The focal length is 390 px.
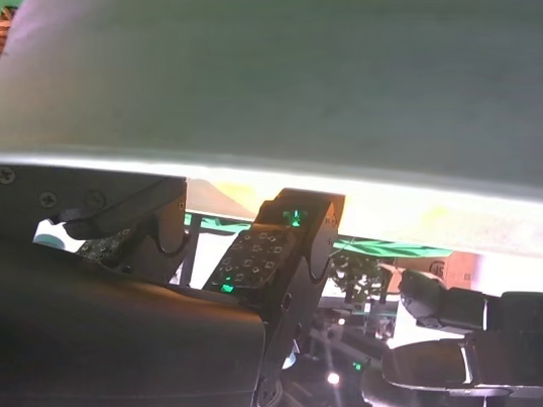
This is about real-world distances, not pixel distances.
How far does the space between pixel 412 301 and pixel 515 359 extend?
0.192 feet

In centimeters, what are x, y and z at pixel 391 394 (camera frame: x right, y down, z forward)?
(6.3, 10.1, 20.5)

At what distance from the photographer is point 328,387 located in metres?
4.992

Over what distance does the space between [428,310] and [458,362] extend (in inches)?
1.62

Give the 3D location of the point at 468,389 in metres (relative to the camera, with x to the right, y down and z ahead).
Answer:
(0.093, 0.088, 0.183)

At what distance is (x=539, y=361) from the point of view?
178 mm

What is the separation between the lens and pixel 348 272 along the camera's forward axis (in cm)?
421.5

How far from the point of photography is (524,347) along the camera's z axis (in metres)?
0.182

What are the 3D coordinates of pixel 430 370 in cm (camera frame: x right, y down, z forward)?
(7.8, 8.2, 19.2)

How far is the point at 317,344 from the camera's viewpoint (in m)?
5.744

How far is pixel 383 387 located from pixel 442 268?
204.1 centimetres

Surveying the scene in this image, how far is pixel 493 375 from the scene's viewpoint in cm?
17.8

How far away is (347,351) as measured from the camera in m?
5.627

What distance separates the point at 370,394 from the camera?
0.678 ft

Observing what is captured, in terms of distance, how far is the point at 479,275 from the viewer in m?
2.058
